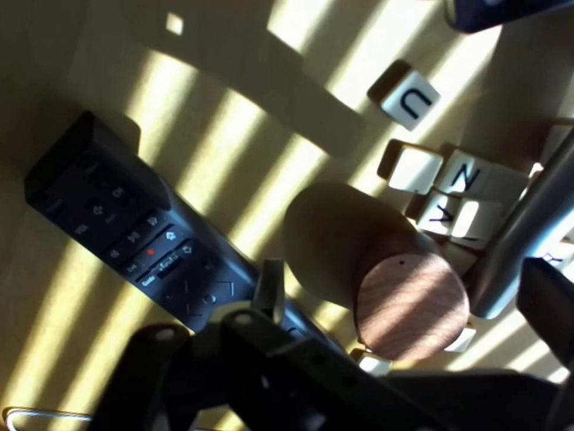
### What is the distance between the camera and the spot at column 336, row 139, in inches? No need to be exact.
7 in

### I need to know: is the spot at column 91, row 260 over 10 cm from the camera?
yep

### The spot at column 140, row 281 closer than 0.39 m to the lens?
yep

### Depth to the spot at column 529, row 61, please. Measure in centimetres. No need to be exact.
16 cm

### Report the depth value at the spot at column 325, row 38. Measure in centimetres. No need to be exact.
16 cm

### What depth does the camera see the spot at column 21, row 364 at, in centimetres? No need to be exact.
26 cm

